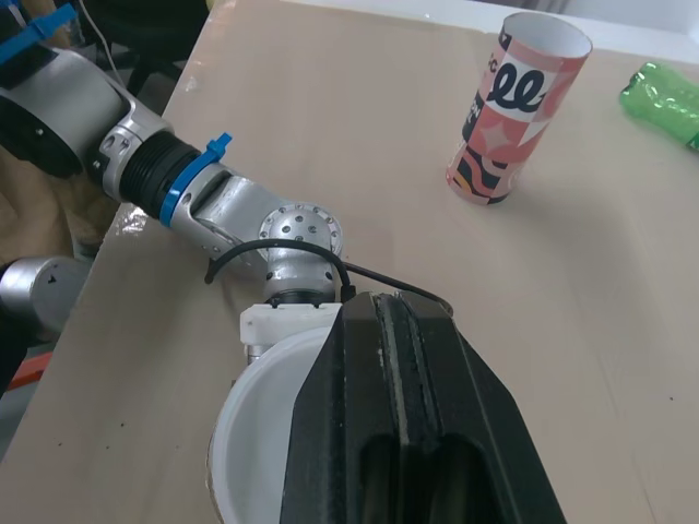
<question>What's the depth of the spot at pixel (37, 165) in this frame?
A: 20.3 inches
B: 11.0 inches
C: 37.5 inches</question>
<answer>B: 11.0 inches</answer>
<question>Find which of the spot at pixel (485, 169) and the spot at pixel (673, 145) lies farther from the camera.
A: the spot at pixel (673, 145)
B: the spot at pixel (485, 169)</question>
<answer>A: the spot at pixel (673, 145)</answer>
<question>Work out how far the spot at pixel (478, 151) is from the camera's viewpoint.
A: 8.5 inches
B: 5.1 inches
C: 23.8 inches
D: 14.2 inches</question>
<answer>D: 14.2 inches</answer>
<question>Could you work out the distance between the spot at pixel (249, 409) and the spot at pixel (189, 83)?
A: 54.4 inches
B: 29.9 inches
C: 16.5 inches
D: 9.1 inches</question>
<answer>C: 16.5 inches</answer>
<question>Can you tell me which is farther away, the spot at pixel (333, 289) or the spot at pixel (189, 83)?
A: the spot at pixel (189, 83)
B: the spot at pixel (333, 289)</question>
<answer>A: the spot at pixel (189, 83)</answer>
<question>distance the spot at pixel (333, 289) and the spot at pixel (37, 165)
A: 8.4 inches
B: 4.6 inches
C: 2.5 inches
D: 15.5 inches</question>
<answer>A: 8.4 inches</answer>
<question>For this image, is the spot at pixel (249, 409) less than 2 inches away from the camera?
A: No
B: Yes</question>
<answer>A: No</answer>
